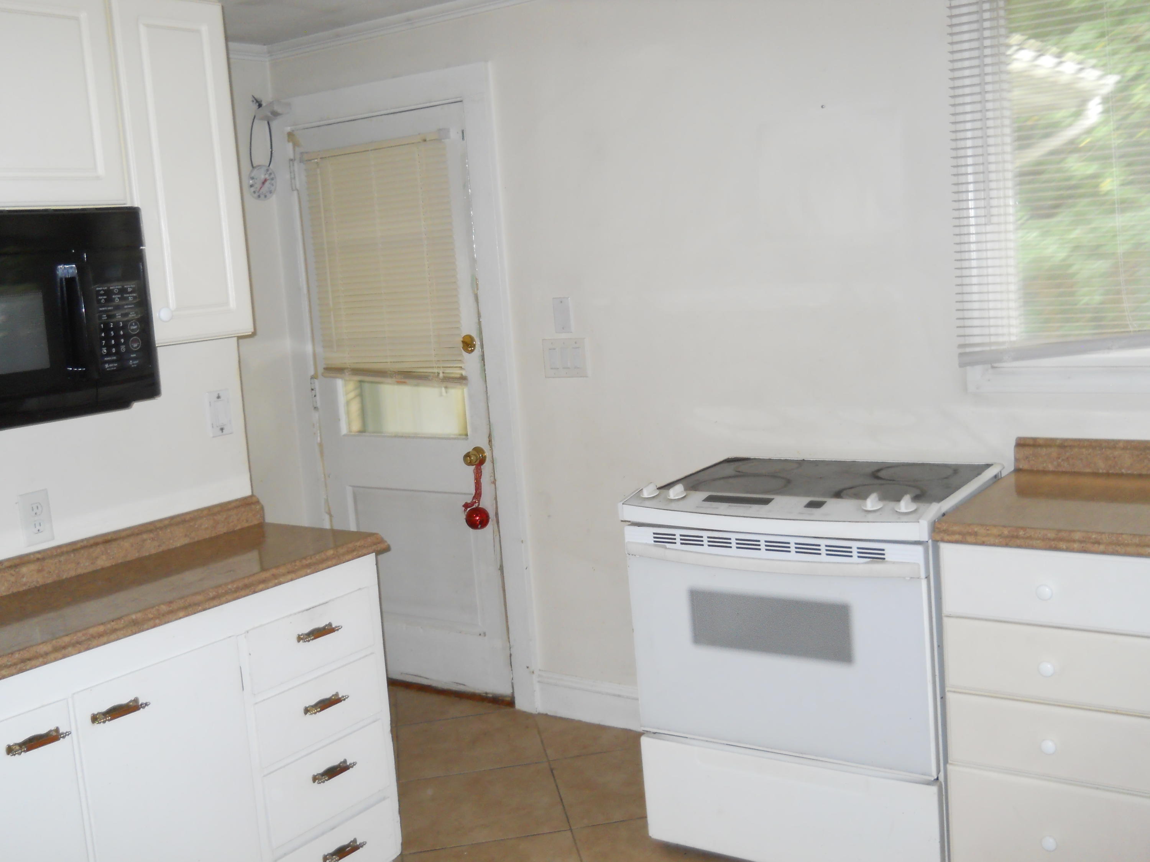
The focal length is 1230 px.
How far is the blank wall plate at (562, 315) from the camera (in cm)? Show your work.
Endpoints: (560, 297), (563, 333)
Actual size ≈ 11.8 cm
Size in pixels = √((563 - 560)² + (333 - 297)²) = 36 px
Depth = focal length × actual size / size in pixels = 1230 × 11.8 / 36 = 403.2 cm
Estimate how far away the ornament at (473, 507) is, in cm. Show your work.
Endpoints: (478, 460), (483, 528)
Actual size ≈ 23.3 cm
Size in pixels = √((483 - 478)² + (528 - 460)²) = 68 px
Depth = focal length × actual size / size in pixels = 1230 × 23.3 / 68 = 421.5 cm
